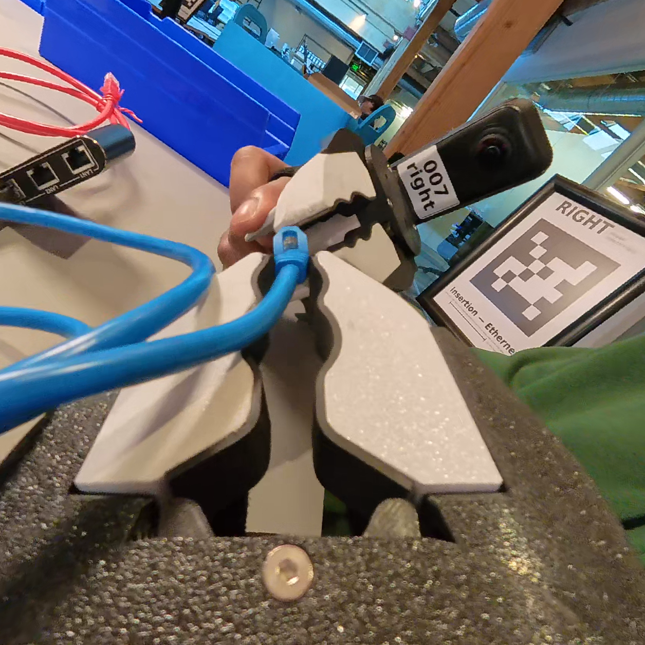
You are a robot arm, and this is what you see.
Check: pixel (276,513) nearer than 0.1 meters to camera? Return JSON. Answer: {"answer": false}
Is it pixel (557,615) or pixel (2,364) that's closer to the camera? Return JSON. Answer: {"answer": "pixel (557,615)"}
Pixel (363,441) — depth? [m] Return JSON. Answer: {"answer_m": 0.072}
Estimate the true distance between pixel (363,441) and pixel (557,615). [m] Return JSON. Answer: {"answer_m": 0.031}
please estimate depth for pixel (14,465)
[m] Return JSON. Answer: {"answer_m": 0.064}
Estimate the distance between the camera and pixel (25,117). [m] Return JSON. Answer: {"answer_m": 0.314}
Tell me how far into the scene pixel (402,240) sits, measured from the camera. [m] Return JSON. Answer: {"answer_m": 0.238}
